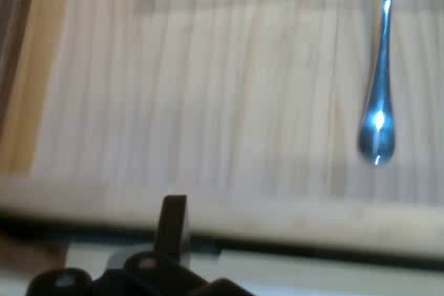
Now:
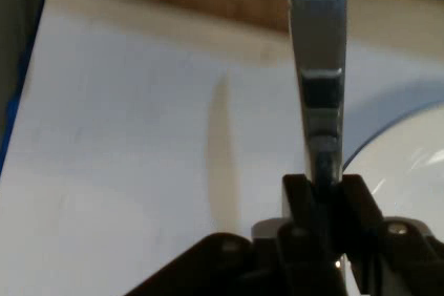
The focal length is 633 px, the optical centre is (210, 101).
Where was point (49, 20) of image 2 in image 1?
out of view
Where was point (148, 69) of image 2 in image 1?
out of view
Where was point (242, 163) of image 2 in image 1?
out of view
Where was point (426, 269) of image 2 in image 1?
on the gripper
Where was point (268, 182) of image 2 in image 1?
out of view
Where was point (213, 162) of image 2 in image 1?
out of view
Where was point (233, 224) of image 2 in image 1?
out of view
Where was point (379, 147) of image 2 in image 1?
out of view
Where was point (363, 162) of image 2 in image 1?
out of view
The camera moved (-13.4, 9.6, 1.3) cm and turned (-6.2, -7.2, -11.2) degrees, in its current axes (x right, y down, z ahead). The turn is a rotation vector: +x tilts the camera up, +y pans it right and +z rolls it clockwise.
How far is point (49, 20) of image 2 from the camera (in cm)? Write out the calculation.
In image 1: out of view, so can't triangulate
Estimated depth ≈ 43.5 cm
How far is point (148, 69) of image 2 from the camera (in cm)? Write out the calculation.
In image 1: out of view, so can't triangulate
Estimated depth ≈ 41.3 cm
